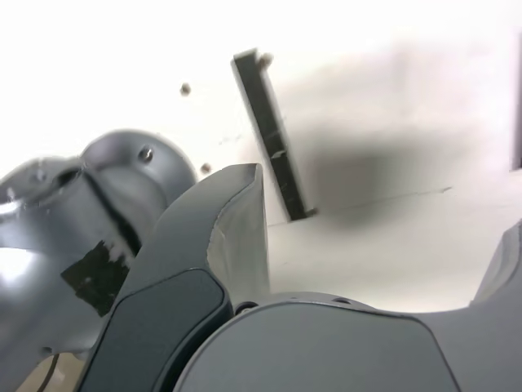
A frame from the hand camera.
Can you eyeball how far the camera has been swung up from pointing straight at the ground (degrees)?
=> 31
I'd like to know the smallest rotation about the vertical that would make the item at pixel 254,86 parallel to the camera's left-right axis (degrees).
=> 72
